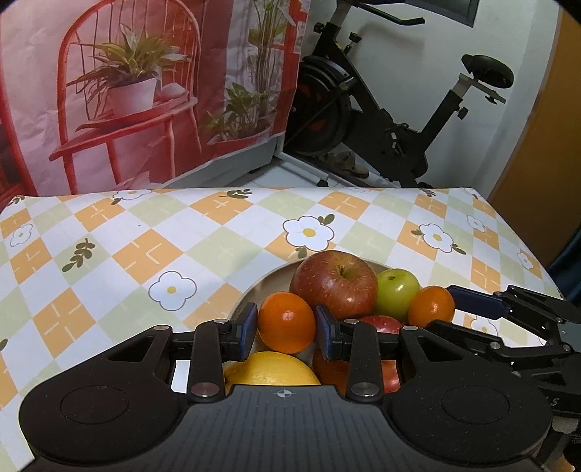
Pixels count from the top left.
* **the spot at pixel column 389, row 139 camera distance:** 95.6 centimeters
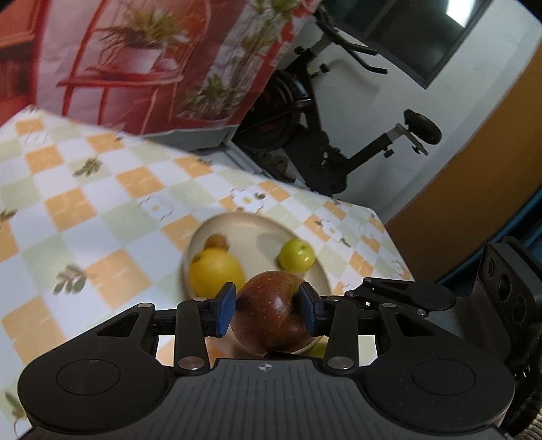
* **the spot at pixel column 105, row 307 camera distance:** 19.6 centimeters
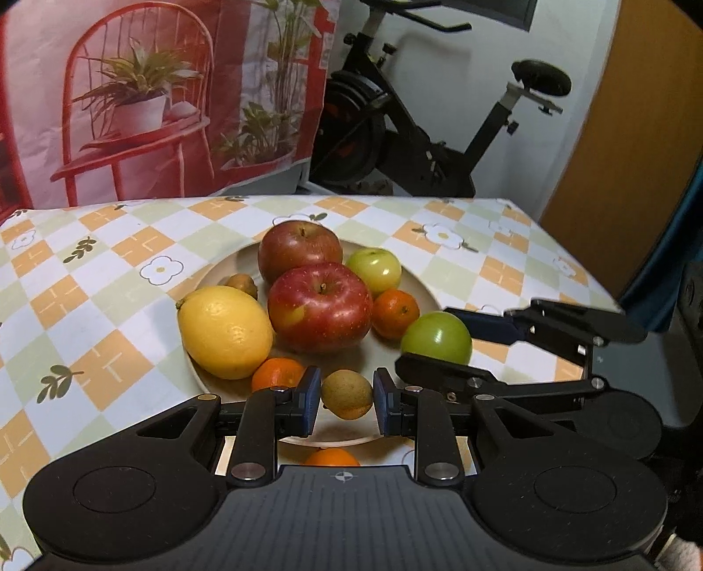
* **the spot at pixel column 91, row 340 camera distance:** 20.4 centimeters
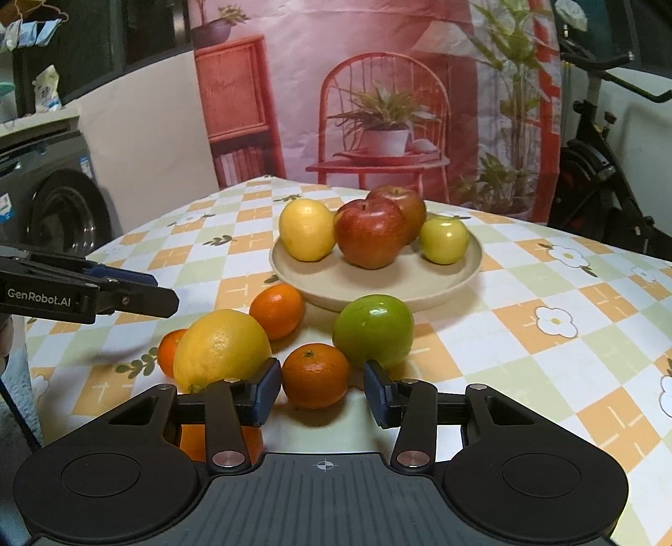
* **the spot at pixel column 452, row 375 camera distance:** 17.6 centimeters
